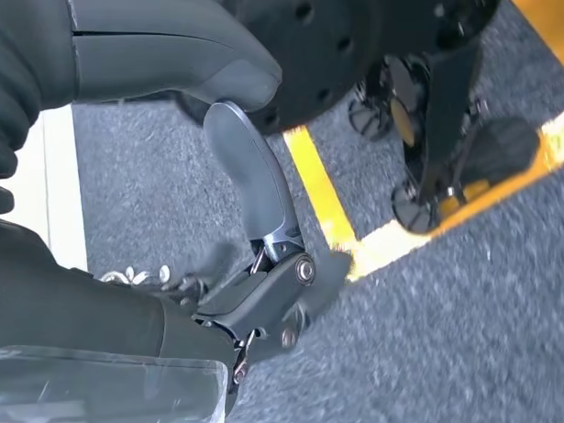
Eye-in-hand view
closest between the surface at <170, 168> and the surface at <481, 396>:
surface at <481, 396>
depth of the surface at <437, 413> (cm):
52.5
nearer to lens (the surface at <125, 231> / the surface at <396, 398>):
surface at <396, 398>
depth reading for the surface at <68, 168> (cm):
104.9
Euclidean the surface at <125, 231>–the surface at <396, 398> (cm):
69.1
